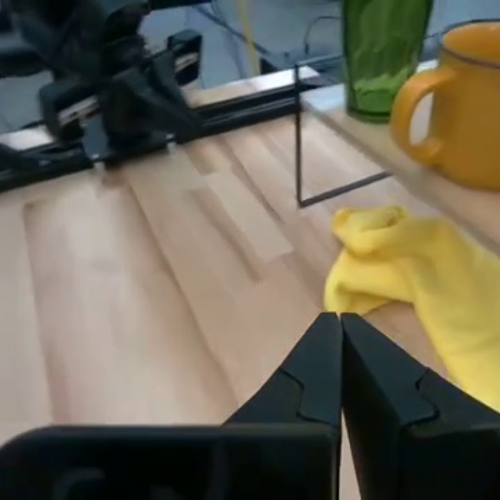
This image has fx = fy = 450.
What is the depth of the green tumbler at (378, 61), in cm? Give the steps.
Physical size: about 6.4 cm
Opposite edges: (345, 61), (418, 61)
Size in the image = 418 - 345 = 73 px
Distance = focal length * physical size / size in the image = 450 * 6.4 / 73 = 39.5 cm
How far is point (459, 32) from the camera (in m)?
0.341
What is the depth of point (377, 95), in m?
0.407
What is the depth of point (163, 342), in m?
0.426
